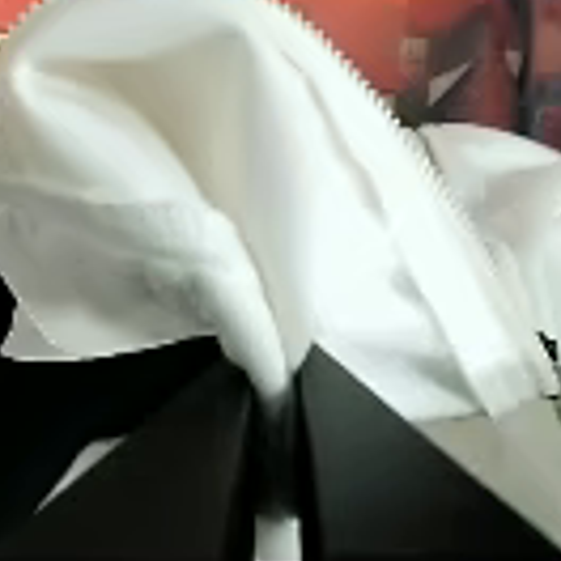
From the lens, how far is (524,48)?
472 mm

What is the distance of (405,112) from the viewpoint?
0.438 meters

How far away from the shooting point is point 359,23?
412 mm

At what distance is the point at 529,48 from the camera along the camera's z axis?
473 millimetres

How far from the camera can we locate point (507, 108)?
1.556 ft

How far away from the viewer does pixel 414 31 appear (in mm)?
430
